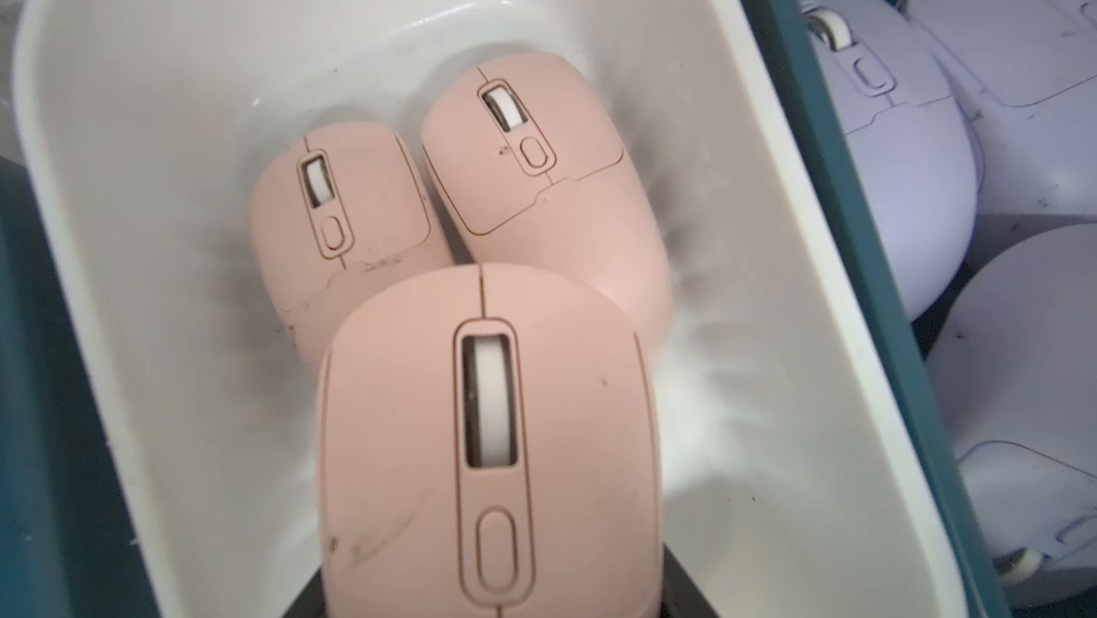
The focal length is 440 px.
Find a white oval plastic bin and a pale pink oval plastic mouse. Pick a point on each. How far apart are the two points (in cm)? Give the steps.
White oval plastic bin: at (217, 28), depth: about 12.3 cm
Pale pink oval plastic mouse: at (490, 527), depth: about 6.2 cm
Gap in the image plane: about 12.8 cm
Depth gap = 12.3 - 6.2 = 6.1 cm
Straight-line distance = sqrt(gap in the image plane^2 + depth gap^2) = sqrt(12.8^2 + 6.1^2) = 14.2 cm
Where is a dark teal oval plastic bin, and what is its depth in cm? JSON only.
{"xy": [10, 589], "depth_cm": 15.3}
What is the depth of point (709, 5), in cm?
8.8
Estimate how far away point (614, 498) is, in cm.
6.5
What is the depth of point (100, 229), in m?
0.115
